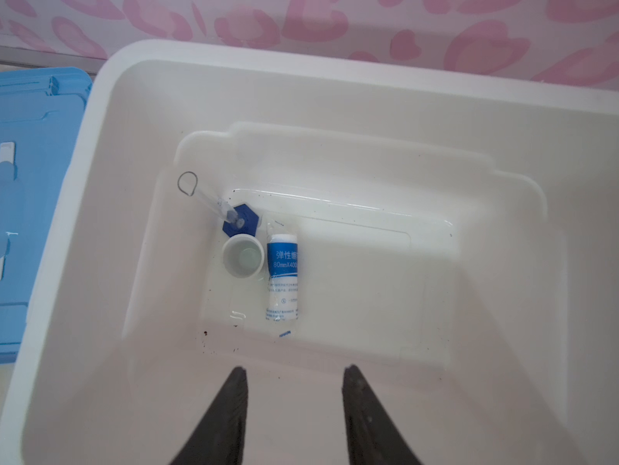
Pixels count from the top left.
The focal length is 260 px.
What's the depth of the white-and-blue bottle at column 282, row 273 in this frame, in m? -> 0.264 meters from the camera.
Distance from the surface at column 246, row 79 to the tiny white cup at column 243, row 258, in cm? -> I'd say 16.9 centimeters.
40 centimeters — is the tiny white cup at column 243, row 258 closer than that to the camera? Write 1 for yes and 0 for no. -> 1
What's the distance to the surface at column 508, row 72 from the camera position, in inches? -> Roughly 11.7 inches from the viewpoint.
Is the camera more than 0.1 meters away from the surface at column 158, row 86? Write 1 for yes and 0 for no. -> 1
